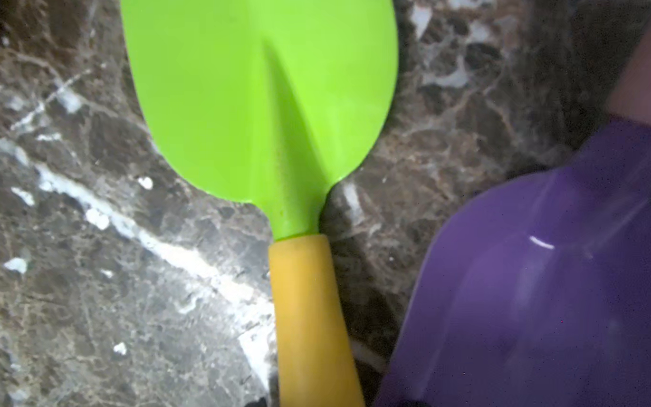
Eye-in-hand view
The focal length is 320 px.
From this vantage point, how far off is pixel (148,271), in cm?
10.5 cm
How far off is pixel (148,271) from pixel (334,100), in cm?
7.8 cm
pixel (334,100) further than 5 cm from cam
yes
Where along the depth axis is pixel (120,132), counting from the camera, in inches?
4.1 in
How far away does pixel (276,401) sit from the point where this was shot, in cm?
10.0 cm
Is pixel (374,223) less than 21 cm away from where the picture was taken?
yes
